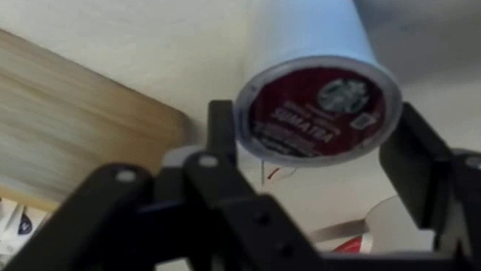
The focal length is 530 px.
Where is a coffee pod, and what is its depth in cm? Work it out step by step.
Position in the image: (316, 67)
Edges: (248, 58), (400, 92)
Span in the image = √((400 - 248)² + (92 - 58)²) = 156 px
Physical span ≈ 4.3 cm
Distance from the camera = focal length × physical span / span in the image = 530 × 4.3 / 156 = 14.6 cm
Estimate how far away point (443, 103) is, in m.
0.226
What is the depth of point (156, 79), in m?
0.217
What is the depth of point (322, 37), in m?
0.143
